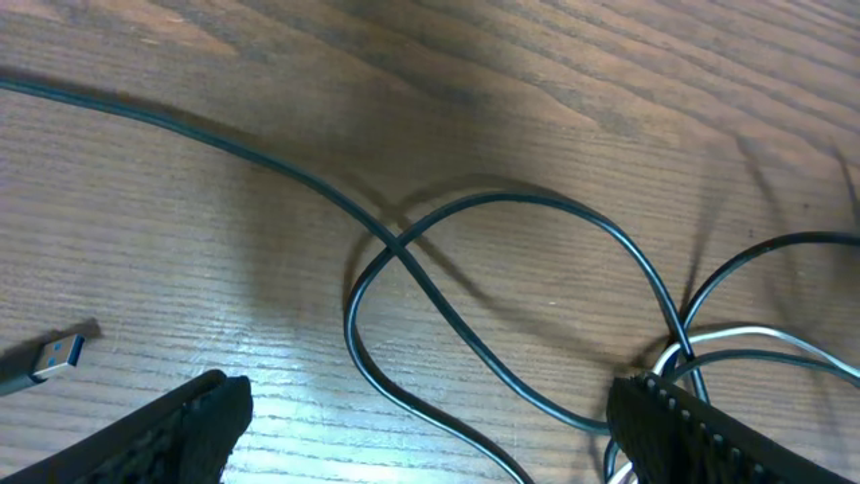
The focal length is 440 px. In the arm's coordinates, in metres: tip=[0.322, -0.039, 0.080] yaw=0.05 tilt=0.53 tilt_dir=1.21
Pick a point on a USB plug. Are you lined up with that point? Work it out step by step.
USB plug: at (57, 352)
Where the gripper would land: (380, 328)
Gap right in the picture ≈ -0.118 m
Gap up in the picture ≈ -0.005 m
Picture right, in the arm's axes = (cos(yaw), sin(yaw)) = (cos(0.05), sin(0.05)) = (0.999, 0.050)
Picture up, in the arm's axes = (-sin(yaw), cos(yaw)) = (-0.050, 0.999)
Move = gap right * picture right + gap up * picture up = -0.118 * (0.999, 0.050) + (-0.005) * (-0.050, 0.999) = (-0.118, -0.011) m
Goal = tip + move = (0.322, -0.039) + (-0.118, -0.011) = (0.204, -0.050) m
Length of the move = sqrt((-0.118)^2 + (-0.011)^2) = 0.119 m
Lined up (within 0.02 m)? 0.119 >= 0.02, so no
